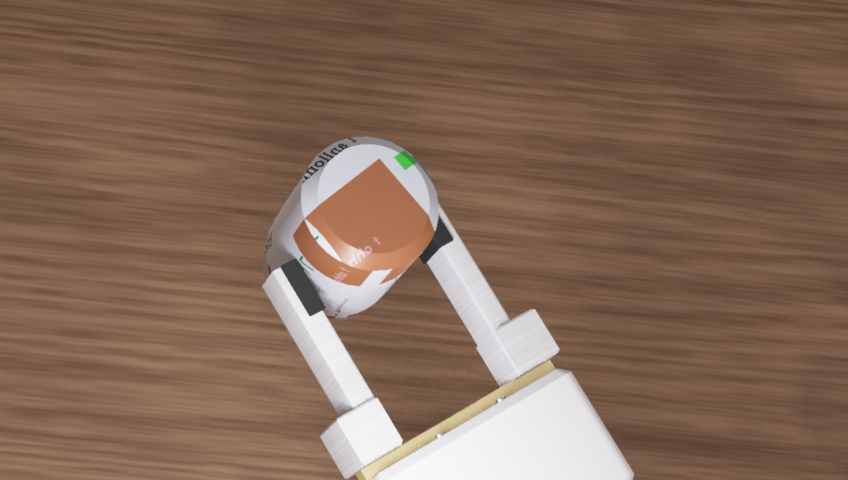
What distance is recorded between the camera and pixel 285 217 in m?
0.800

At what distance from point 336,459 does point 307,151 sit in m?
0.317

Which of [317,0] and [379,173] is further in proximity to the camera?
[317,0]

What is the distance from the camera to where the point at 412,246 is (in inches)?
30.50

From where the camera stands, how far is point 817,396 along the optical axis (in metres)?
1.056

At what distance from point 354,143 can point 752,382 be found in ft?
1.226

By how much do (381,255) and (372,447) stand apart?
0.084m

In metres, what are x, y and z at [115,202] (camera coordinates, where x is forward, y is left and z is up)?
(1.043, 0.180, 0.022)

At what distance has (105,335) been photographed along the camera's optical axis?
1.009 m

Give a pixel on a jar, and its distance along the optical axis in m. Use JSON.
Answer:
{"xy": [355, 223], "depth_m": 0.769}

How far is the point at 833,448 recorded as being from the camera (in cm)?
104.4

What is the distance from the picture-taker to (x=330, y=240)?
30.13 inches

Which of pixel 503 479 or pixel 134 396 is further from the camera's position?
pixel 134 396

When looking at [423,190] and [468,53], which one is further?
[468,53]

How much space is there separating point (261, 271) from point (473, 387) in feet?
0.460

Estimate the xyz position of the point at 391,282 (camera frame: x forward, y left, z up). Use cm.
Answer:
(80.5, 1.5, -1.9)

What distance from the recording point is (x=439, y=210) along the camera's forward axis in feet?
2.705

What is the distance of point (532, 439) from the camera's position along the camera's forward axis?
2.602 feet
